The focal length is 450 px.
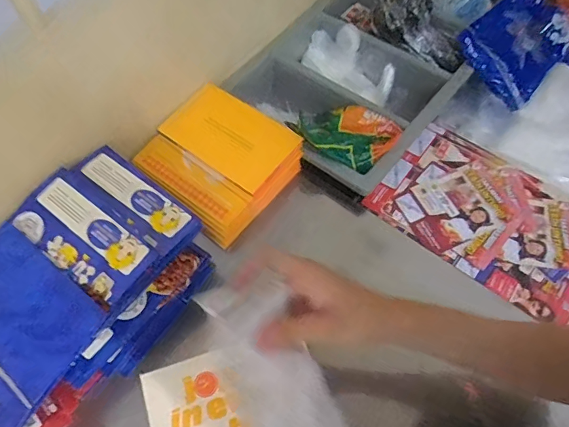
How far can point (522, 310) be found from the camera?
56.1 centimetres

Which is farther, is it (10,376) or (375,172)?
(375,172)

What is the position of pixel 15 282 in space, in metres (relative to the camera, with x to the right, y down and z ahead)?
(-0.288, 0.074, 0.473)

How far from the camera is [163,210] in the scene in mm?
508

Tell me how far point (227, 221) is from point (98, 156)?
0.177 m

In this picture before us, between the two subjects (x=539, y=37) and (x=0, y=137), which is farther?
(x=539, y=37)

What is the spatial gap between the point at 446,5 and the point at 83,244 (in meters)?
0.647

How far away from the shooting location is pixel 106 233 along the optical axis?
47.8 cm

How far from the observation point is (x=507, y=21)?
705 millimetres

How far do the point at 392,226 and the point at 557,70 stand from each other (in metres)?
0.381

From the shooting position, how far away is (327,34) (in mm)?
764

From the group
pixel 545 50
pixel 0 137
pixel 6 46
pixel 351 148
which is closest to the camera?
pixel 6 46

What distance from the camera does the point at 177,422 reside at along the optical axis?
44.3 centimetres

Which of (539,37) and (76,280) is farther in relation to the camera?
(539,37)

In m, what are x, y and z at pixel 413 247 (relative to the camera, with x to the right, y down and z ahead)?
(0.164, 0.043, 0.590)

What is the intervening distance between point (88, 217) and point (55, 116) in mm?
118

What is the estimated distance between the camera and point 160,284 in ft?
1.611

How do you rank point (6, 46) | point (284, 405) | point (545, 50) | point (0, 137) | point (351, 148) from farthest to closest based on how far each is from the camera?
point (545, 50)
point (351, 148)
point (0, 137)
point (6, 46)
point (284, 405)

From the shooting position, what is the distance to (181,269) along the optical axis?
0.500 meters

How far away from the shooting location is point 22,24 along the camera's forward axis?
1.306ft

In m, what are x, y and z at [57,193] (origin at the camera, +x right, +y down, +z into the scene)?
(-0.258, -0.023, 0.502)

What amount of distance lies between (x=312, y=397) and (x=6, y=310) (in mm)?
332

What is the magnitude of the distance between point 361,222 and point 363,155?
9.0cm
